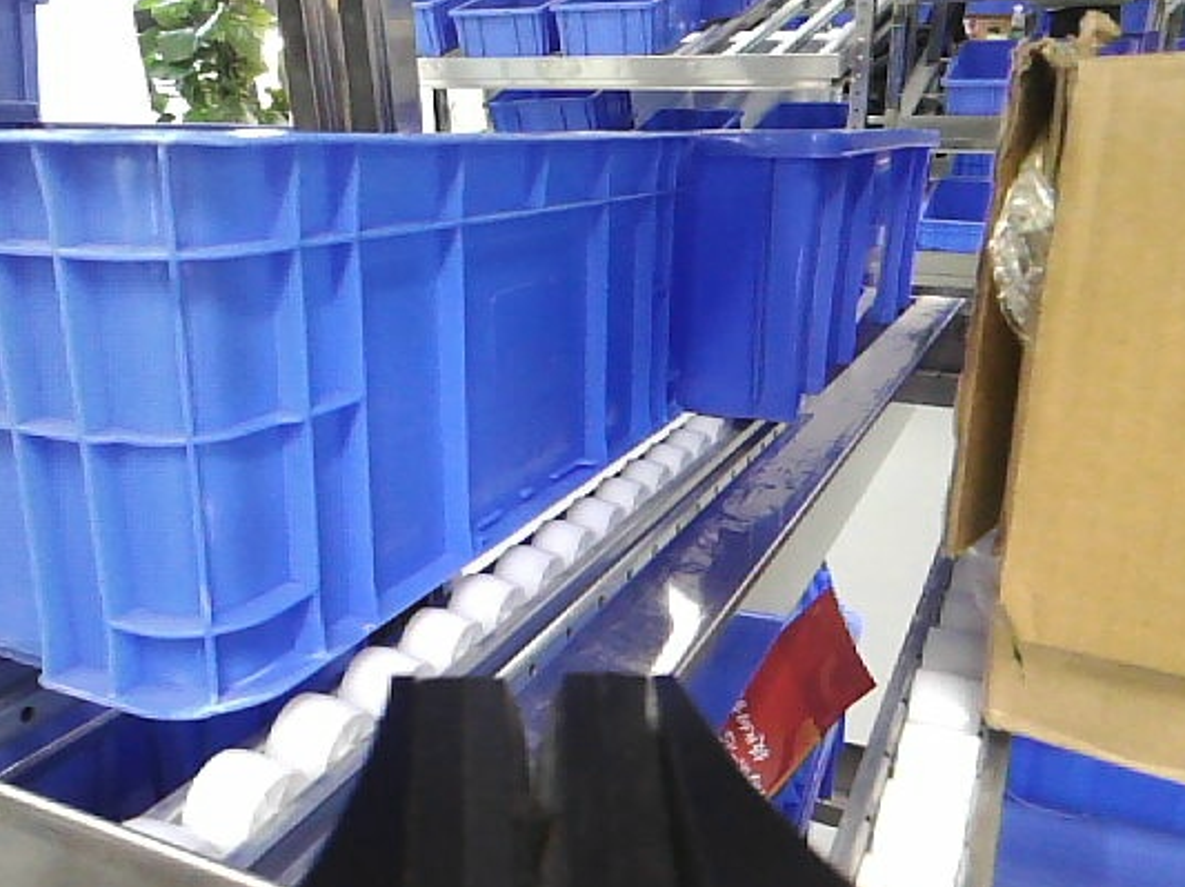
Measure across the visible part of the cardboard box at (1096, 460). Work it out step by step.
Real size ≈ 19.3 cm
Endpoints: (1096, 61), (1096, 754)
Apparent size = 754 - 61 = 693 px
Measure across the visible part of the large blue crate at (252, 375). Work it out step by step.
Real size ≈ 16.1 cm
Endpoints: (252, 130), (252, 703)
Apparent size = 703 - 130 = 573 px
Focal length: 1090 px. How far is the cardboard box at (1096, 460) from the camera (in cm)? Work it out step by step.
Depth = focal length · real size / apparent size = 1090 · 19.3 / 693 = 30.4 cm
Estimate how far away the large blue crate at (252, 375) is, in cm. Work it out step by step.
Depth = focal length · real size / apparent size = 1090 · 16.1 / 573 = 30.6 cm
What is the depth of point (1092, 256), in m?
0.287
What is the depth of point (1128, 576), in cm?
29.8
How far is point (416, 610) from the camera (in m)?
0.417
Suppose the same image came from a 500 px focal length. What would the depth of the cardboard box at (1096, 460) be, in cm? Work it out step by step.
Depth = focal length · real size / apparent size = 500 · 19.3 / 693 = 13.9 cm
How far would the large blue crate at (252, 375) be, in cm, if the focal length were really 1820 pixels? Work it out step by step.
Depth = focal length · real size / apparent size = 1820 · 16.1 / 573 = 51.1 cm
